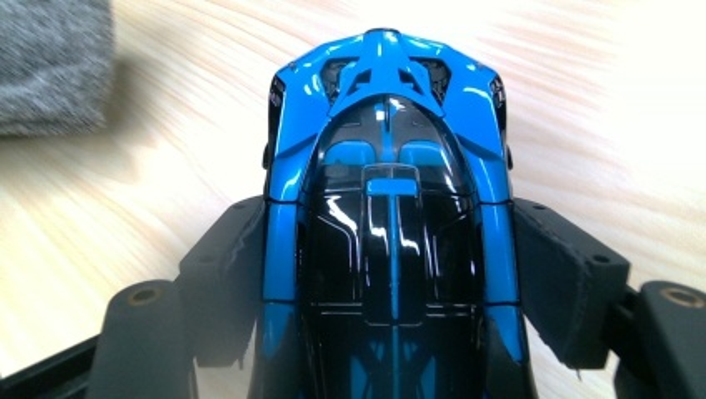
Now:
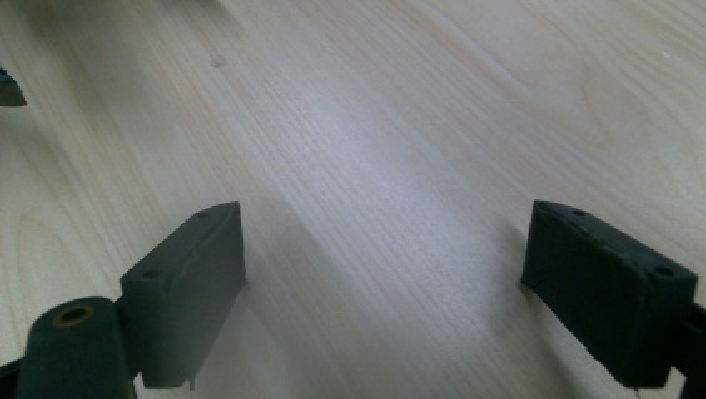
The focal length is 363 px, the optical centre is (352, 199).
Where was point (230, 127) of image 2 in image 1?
out of view
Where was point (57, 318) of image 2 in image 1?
on the gripper
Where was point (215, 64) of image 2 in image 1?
out of view
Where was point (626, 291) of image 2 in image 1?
on the gripper
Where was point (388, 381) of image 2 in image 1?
out of view
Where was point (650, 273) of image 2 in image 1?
on the gripper
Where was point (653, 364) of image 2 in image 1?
on the gripper
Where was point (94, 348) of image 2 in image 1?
on the gripper
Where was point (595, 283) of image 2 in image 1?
on the gripper
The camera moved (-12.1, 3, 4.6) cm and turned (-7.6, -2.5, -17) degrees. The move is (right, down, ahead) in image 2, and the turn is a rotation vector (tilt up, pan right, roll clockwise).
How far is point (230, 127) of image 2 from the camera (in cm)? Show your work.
Match in image 1: out of view, so can't triangulate
Depth: about 12.5 cm
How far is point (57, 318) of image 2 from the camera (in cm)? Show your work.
Match in image 1: it moves with the camera, so can't triangulate
Depth: about 5.8 cm
